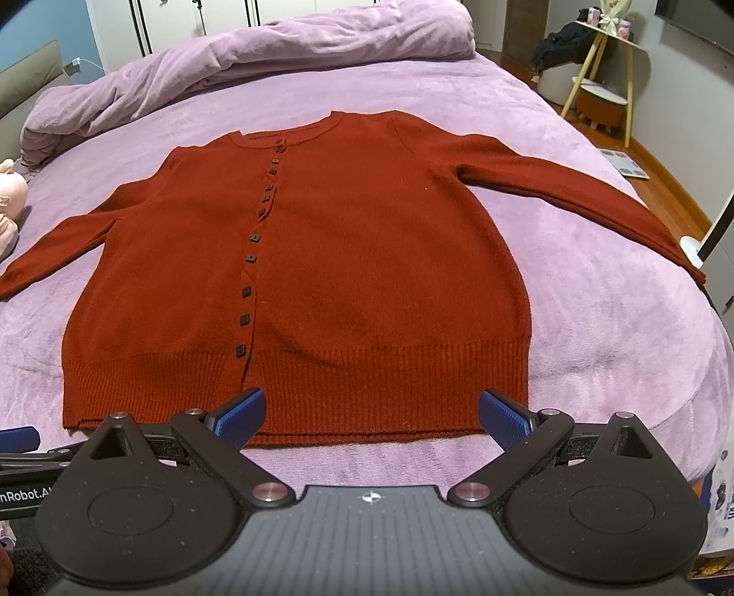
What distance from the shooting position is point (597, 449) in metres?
0.065

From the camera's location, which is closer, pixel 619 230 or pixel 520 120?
pixel 619 230

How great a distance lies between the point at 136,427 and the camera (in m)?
0.070

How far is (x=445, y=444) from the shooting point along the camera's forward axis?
0.234 m

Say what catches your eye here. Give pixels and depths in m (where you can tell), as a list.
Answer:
- bunched purple duvet [239,55]: 0.734 m
- cardigan [367,275]: 0.317 m
- small stool [601,108]: 1.526 m
- yellow-legged side table [630,91]

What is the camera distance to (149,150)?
0.587 m

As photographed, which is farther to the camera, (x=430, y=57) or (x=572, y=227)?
(x=430, y=57)

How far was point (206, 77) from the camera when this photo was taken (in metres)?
0.772

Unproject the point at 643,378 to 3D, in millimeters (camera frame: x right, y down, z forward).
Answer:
(258, 63, 245)

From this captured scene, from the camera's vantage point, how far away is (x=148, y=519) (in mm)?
42

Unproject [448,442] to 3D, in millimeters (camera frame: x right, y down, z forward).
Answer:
(56, 96, 235)

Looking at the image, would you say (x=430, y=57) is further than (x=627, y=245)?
Yes

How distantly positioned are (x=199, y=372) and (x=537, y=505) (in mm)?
283

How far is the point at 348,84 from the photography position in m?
0.676

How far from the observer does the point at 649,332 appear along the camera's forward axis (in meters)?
0.270

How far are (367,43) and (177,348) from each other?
94.7cm

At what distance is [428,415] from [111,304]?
356 millimetres

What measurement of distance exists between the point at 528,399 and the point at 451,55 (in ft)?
3.401
